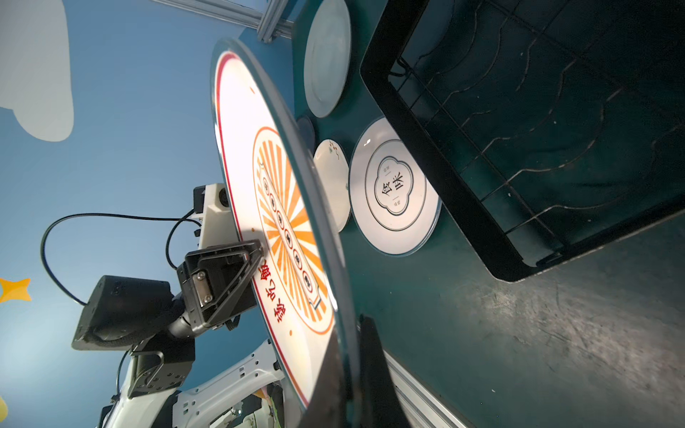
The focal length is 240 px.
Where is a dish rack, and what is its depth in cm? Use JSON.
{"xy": [529, 97], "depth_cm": 22.1}
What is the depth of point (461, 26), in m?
0.270
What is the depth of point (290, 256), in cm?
15.3
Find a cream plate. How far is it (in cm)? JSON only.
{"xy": [393, 197], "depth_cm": 37.9}
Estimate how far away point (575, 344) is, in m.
0.205
